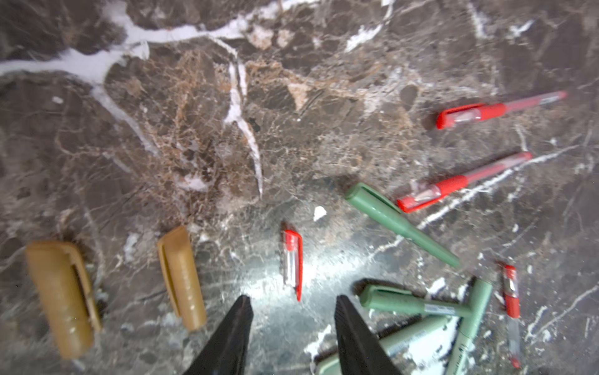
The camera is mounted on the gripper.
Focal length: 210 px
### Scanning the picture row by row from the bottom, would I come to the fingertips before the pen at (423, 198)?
yes

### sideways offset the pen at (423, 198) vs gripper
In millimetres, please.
106 millimetres right

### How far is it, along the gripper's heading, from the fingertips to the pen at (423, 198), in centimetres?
8.1 centimetres

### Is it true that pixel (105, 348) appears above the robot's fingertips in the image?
no

